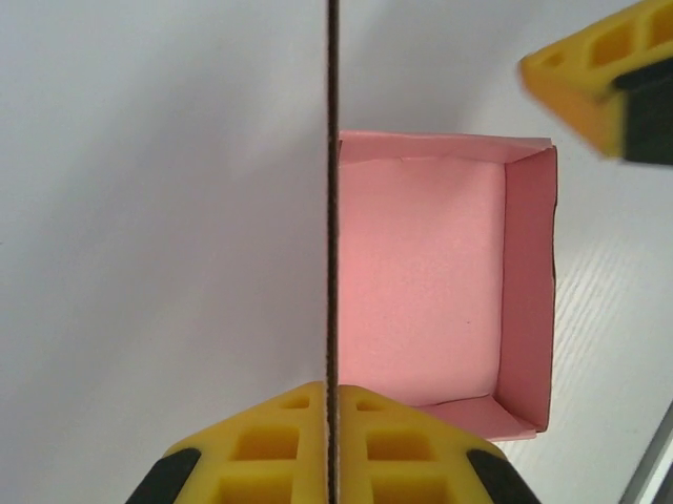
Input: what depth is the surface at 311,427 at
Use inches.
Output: 2.8 in.
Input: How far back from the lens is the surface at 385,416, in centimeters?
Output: 7.4 cm.
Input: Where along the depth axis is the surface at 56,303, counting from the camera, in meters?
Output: 0.265 m.
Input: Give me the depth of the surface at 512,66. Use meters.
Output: 0.281 m.
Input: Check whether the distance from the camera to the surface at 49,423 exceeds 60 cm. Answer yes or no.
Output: No.
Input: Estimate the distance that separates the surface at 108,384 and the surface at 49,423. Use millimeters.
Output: 43 mm.
